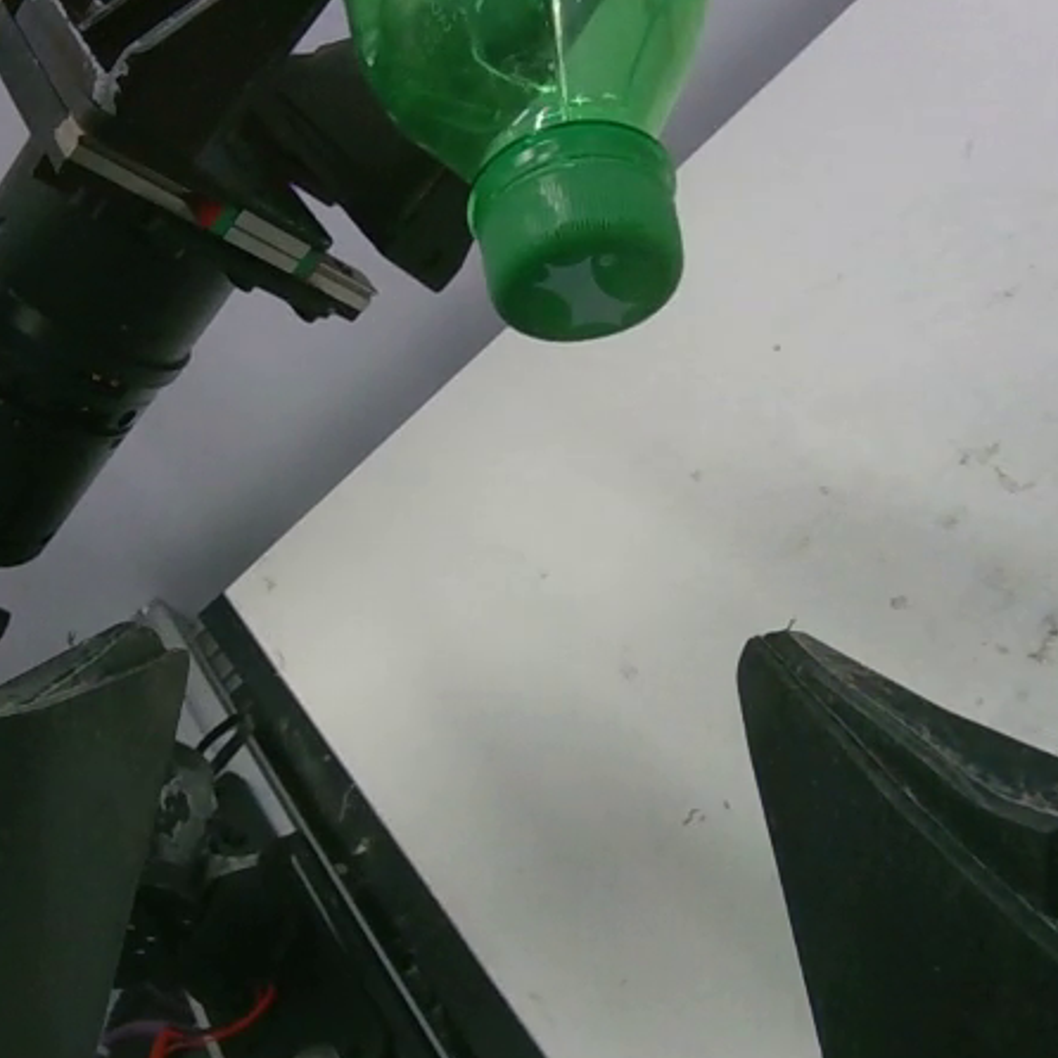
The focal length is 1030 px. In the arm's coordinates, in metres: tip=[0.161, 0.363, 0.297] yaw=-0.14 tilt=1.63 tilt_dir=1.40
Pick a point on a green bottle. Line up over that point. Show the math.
Green bottle: pixel (525, 48)
Where the gripper would land: below the image
Offset right in the image ≈ 0.037 m
Offset up in the image ≈ 0.070 m
Image right, in the arm's axes = (cos(yaw), sin(yaw)) = (cos(-0.14), sin(-0.14)) = (0.990, -0.140)
Image up, in the arm's axes = (-sin(yaw), cos(yaw)) = (0.140, 0.990)
Move = offset right · image right + offset up · image up = 0.037 · (0.990, -0.140) + 0.070 · (0.140, 0.990) = (0.046, 0.064) m
Goal = tip + move = (0.161, 0.363) + (0.046, 0.064) = (0.207, 0.427) m
Length of the move = √(0.046² + 0.064²) = 0.079 m
Already lined up (within 0.02 m)? 0.079 ≥ 0.02, so no
